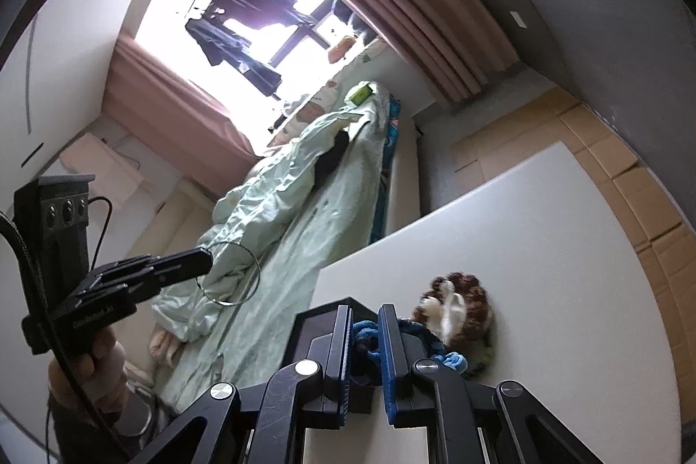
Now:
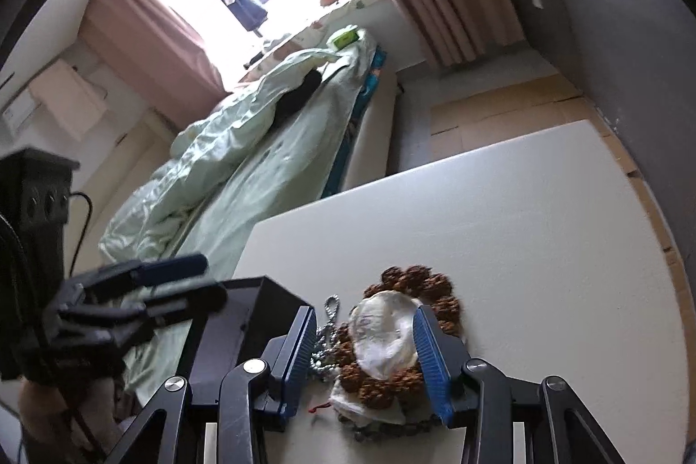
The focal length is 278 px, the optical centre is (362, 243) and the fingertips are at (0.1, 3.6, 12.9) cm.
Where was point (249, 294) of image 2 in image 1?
[328, 318]
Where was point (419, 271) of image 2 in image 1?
[456, 276]
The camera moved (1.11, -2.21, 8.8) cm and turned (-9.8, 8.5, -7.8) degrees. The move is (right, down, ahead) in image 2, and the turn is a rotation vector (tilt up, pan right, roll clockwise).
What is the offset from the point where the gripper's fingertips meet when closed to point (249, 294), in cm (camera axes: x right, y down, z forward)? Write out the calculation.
In image 1: (328, 318)
Lens distortion: too large to triangulate
Depth ≈ 19.7 cm
Right of the camera ≈ -8.6 cm
Down from the camera ≈ 3.8 cm
From the fingertips = (right, down, depth) − fingertips = (-8.6, 3.8, 19.7) − (0.1, 3.6, 12.9) = (-8.7, 0.2, 6.8) cm
Between the fingers? no
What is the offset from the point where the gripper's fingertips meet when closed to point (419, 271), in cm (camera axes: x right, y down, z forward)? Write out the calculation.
In image 1: (456, 276)
Lens distortion: too large to triangulate
Depth ≈ 17.3 cm
Right of the camera = (x − centre x) × depth / focal length = (419 − 362) × 17.3 / 278 = 3.5 cm
Down from the camera = (y − centre y) × depth / focal length = (271 − 243) × 17.3 / 278 = 1.7 cm
From the fingertips = (right, down, depth) − fingertips = (3.5, 1.7, 17.3) − (0.1, 3.6, 12.9) = (3.4, -1.9, 4.4) cm
Between the fingers? no
